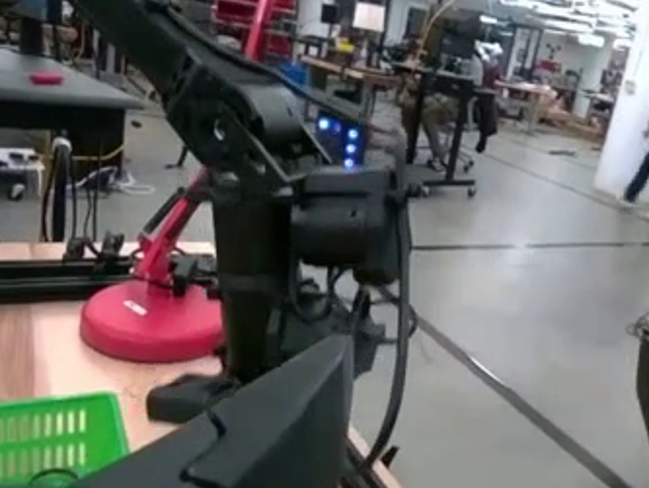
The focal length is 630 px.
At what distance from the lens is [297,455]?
78mm

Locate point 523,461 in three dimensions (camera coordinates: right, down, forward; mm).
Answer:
(653, 719, 1998)

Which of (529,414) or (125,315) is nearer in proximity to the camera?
(125,315)

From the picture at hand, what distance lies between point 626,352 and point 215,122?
2.996 meters

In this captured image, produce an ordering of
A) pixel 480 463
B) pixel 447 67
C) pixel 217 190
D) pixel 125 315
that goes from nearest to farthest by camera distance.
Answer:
pixel 217 190 < pixel 125 315 < pixel 480 463 < pixel 447 67

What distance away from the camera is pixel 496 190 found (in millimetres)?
5727

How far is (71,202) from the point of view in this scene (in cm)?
166.3

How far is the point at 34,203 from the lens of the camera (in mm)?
3520

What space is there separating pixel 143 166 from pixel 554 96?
141.73 inches

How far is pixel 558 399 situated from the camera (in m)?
2.404

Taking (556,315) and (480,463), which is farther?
(556,315)

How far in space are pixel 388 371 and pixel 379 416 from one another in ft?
1.006

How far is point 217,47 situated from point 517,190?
569.7 cm

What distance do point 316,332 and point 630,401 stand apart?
97.14 inches

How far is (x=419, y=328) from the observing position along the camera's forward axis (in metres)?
2.846

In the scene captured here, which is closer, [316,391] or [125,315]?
[316,391]

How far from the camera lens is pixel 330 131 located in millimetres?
5473

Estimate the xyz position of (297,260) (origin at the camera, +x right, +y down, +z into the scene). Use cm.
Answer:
(-1.7, 1.1, 43.9)

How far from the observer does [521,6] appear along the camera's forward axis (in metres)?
5.546

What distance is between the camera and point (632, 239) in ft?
15.824

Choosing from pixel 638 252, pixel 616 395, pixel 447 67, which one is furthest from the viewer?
pixel 447 67

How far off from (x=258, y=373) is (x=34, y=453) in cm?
16.8

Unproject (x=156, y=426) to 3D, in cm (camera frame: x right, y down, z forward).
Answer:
(-13.6, 15.2, 55.4)
